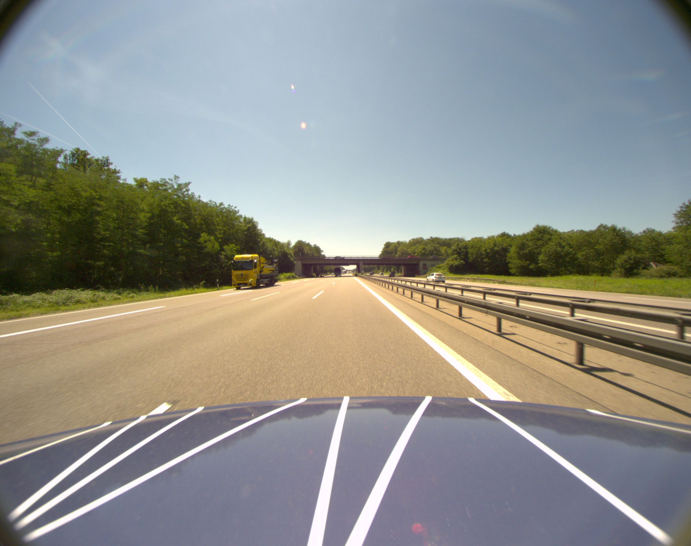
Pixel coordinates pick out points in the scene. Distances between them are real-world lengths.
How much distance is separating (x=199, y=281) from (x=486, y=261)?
3032 inches

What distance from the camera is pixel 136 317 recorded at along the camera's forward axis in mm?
10249

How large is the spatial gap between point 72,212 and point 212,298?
55.1 feet

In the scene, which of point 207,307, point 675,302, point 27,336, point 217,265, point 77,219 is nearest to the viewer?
point 27,336

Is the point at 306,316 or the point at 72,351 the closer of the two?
the point at 72,351

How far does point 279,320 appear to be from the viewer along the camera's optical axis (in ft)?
28.7

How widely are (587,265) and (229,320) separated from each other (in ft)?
250

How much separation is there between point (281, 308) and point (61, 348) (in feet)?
22.5

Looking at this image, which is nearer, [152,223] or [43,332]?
[43,332]

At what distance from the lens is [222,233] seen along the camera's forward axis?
37933mm

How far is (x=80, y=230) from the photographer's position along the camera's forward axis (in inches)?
952

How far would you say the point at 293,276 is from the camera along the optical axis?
69.8 metres

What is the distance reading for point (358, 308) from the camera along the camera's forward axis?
35.9ft

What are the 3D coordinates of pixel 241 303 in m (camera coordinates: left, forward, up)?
(6.09, 14.03, -1.60)

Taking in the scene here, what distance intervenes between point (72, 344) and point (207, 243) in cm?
2741

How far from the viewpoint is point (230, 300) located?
15.7 metres

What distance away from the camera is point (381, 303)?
12209mm

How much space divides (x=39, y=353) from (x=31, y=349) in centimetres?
76

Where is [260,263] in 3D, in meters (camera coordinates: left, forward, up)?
(10.27, 28.90, 1.47)

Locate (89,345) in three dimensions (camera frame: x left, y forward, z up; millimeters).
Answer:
(6549, 6175, -1769)

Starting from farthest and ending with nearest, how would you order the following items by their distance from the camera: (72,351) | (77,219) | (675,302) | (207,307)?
(77,219), (675,302), (207,307), (72,351)

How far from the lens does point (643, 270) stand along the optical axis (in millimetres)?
39879
